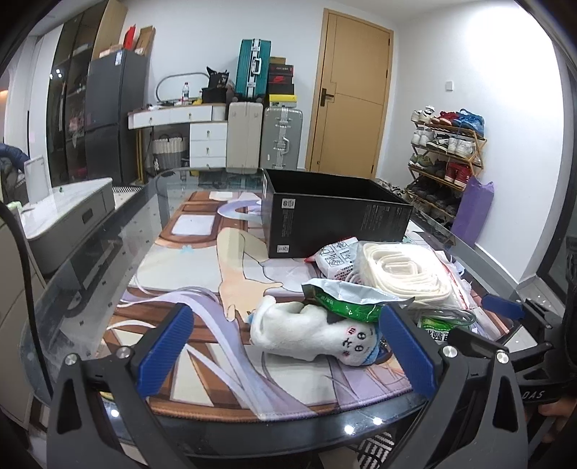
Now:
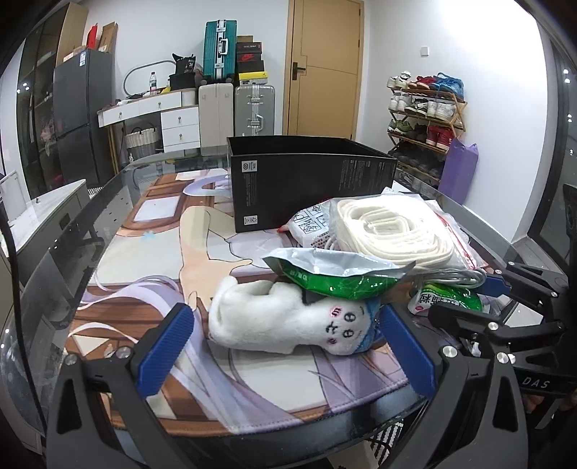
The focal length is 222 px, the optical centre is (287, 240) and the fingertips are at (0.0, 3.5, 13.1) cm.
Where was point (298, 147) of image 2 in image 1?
[328, 187]
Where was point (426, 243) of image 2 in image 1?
[429, 285]
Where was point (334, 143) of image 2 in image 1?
[359, 184]
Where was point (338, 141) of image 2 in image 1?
[363, 182]
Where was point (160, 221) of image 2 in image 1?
[197, 237]
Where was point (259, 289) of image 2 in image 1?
[293, 308]
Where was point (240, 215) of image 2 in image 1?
[274, 244]
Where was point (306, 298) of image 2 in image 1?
[329, 318]
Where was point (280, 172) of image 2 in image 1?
[312, 211]
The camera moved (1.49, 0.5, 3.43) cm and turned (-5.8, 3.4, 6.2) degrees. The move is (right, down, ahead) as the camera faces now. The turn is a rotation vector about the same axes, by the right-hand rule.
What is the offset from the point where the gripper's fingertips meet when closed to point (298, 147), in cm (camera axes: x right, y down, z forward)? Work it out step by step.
Match in image 1: (328, 187)
Lens distortion: too large to triangulate
Estimated depth ~ 29.3 cm
Right of the camera ~ 1.4 cm
Down from the camera ~ -13.0 cm
From the fingertips = (right, down, depth) - fingertips = (1.4, -13.0, 29.3) - (0.0, 3.5, 13.1) = (1.4, -16.5, 16.2) cm
Between the fingers? no
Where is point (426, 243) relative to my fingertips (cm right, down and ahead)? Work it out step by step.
Match in image 1: (429, 285)
Lens distortion: too large to triangulate
Estimated depth ~ 11.6 cm
Right of the camera ~ 8.5 cm
Down from the camera ~ 0.2 cm
From the fingertips = (right, down, depth) - fingertips = (8.5, 0.2, 11.6) - (0.0, 3.5, 13.1) = (8.5, -3.3, -1.5) cm
Between the fingers? no
